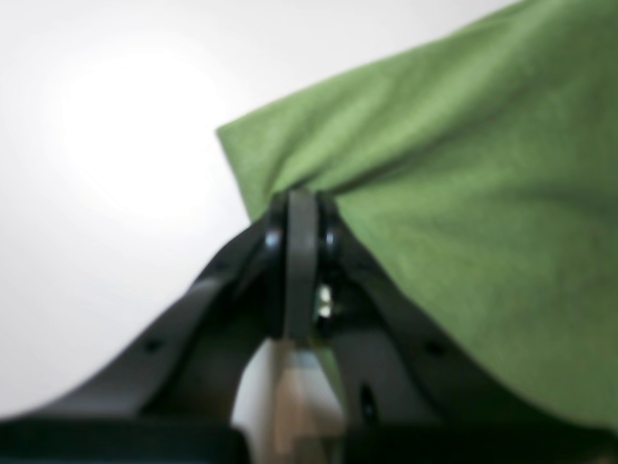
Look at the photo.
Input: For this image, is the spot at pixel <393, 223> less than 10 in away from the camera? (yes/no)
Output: Yes.
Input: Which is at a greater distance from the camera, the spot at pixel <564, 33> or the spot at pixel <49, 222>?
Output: The spot at pixel <564, 33>.
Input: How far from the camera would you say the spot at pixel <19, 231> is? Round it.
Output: Around 4 in.
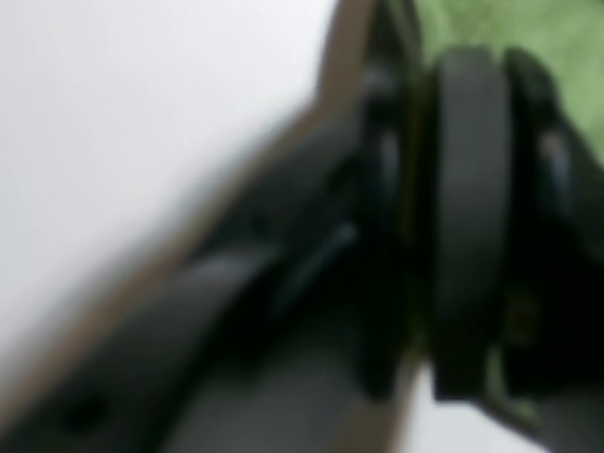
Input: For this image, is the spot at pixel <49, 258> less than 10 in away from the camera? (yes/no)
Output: Yes.
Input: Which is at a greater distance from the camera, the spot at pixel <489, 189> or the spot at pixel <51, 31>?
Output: The spot at pixel <51, 31>.
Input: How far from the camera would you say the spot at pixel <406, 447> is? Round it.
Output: Around 5 in.
